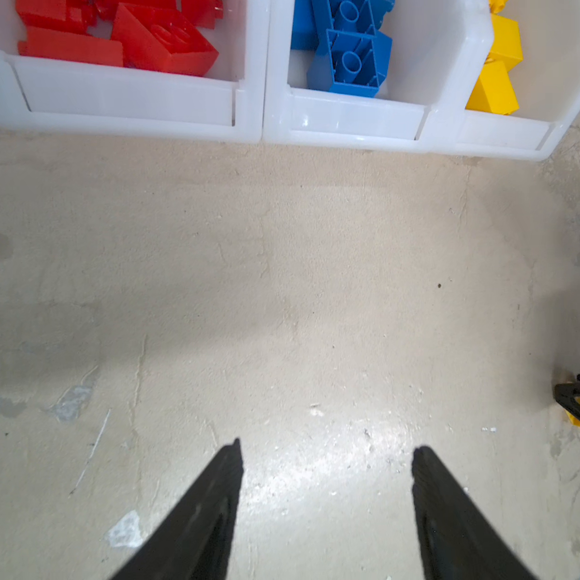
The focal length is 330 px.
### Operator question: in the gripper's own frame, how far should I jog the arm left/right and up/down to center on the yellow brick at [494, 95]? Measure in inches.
Right 5.1 inches, up 3.7 inches.

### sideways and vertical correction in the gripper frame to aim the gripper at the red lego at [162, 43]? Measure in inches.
Left 3.3 inches, up 4.5 inches.

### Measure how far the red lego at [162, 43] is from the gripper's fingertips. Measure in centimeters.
About 20.1 centimeters.

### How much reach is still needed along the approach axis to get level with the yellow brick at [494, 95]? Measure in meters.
About 0.219 meters.

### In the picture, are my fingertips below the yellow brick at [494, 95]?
Yes.

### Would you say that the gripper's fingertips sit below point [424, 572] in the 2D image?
No.

